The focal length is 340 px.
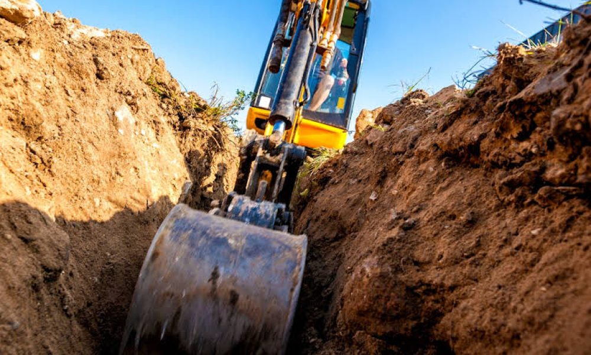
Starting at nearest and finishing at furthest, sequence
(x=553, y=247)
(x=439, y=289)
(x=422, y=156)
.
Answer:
(x=553, y=247), (x=439, y=289), (x=422, y=156)

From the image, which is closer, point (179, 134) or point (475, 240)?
point (475, 240)

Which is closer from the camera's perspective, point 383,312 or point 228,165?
point 383,312

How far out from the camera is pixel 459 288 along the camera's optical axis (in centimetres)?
126

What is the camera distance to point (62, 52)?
2502 millimetres

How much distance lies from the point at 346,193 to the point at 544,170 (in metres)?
1.63

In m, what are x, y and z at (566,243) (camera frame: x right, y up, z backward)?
(0.84, -0.20, -1.04)

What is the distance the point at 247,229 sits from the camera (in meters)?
1.74

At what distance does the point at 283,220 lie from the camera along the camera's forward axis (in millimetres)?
2324

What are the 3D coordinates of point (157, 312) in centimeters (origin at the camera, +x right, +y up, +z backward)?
(-60, -59, -147)

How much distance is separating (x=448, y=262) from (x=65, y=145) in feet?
7.94

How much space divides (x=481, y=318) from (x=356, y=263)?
81cm

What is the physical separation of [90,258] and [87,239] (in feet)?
0.45

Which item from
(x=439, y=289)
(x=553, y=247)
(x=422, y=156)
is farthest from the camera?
(x=422, y=156)

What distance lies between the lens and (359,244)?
2.07 meters

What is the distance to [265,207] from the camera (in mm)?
2221

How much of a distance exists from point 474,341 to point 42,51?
292cm

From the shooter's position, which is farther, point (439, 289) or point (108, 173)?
point (108, 173)

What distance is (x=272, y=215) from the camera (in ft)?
7.16

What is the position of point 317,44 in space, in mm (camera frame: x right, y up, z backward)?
(221, 1366, -3447)

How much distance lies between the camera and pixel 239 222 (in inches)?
71.4

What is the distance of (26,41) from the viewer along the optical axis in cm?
213

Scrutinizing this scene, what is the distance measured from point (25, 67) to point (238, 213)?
5.21ft
